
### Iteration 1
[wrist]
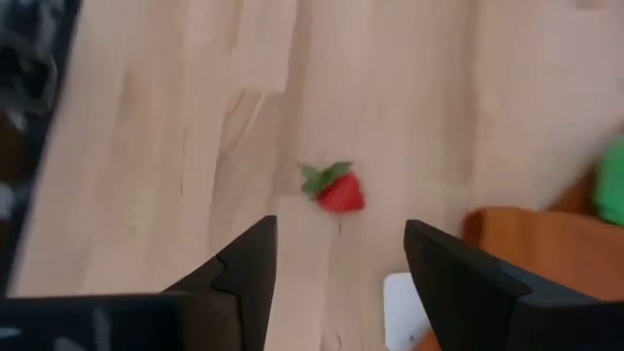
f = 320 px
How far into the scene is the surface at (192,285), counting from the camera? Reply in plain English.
The surface at (192,285) appears at a camera distance of 6.1 centimetres.
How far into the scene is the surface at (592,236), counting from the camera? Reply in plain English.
From the viewpoint of this photo, the surface at (592,236) is 18.4 centimetres away.
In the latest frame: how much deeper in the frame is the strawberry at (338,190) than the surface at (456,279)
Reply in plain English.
Seen from the camera, the strawberry at (338,190) lies further off than the surface at (456,279) by about 12.4 centimetres.

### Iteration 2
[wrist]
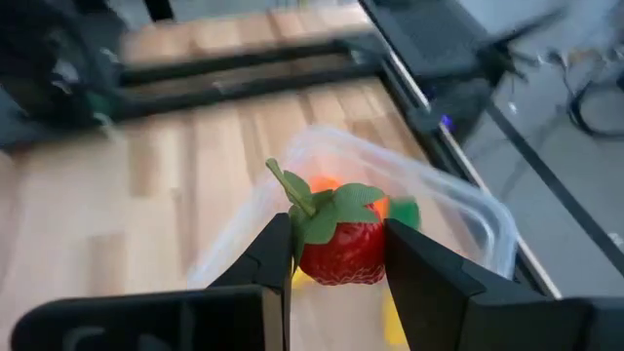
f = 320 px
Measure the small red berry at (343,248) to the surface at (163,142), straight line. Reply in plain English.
In the real scene, the small red berry at (343,248) and the surface at (163,142) are separated by 29.6 centimetres, point to point.

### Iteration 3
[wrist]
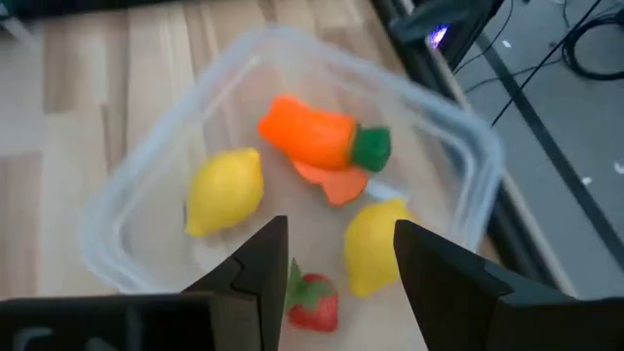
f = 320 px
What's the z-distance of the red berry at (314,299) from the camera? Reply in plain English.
Seen from the camera, the red berry at (314,299) lies at a depth of 17.2 centimetres.
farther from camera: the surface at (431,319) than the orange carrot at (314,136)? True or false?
False
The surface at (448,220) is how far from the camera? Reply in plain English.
The image puts the surface at (448,220) at a depth of 22.9 centimetres.

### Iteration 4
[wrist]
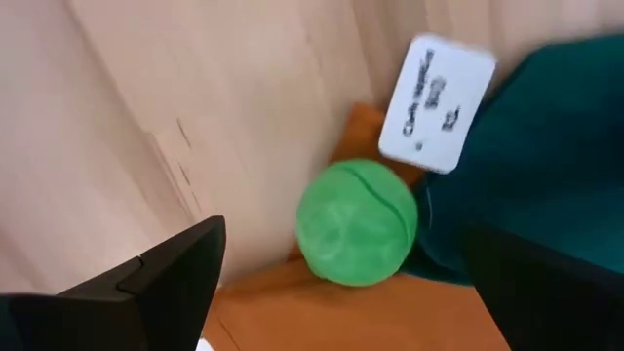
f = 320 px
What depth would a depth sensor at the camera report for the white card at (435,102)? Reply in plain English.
Relative to the camera, the white card at (435,102) sits at a depth of 13.2 centimetres.
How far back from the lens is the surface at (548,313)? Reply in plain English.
Measured from the camera, the surface at (548,313) is 7.3 centimetres away.
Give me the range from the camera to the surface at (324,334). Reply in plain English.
The surface at (324,334) has a depth from the camera of 17.1 centimetres.
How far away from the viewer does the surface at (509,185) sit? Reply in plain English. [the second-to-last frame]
From where the picture was taken, the surface at (509,185) is about 22.8 centimetres away.
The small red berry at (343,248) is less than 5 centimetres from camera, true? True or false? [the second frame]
False
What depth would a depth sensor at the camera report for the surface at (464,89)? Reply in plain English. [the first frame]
The surface at (464,89) appears at a camera distance of 23.1 centimetres.
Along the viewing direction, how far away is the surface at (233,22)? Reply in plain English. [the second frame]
From where the picture was taken, the surface at (233,22) is about 46.1 centimetres away.
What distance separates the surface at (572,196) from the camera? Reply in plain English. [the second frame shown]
The range from the camera to the surface at (572,196) is 132.7 centimetres.
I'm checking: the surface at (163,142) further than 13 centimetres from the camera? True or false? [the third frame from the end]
True
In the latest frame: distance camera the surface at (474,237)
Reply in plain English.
The surface at (474,237) lies at roughly 9.9 centimetres from the camera.
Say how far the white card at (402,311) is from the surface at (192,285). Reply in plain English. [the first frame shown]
In the real scene, the white card at (402,311) and the surface at (192,285) are separated by 18.3 centimetres, point to point.
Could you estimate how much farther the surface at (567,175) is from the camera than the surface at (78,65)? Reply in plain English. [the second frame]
The range offset of the surface at (567,175) beyond the surface at (78,65) is 108.3 centimetres.
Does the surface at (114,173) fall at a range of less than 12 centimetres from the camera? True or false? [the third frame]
False
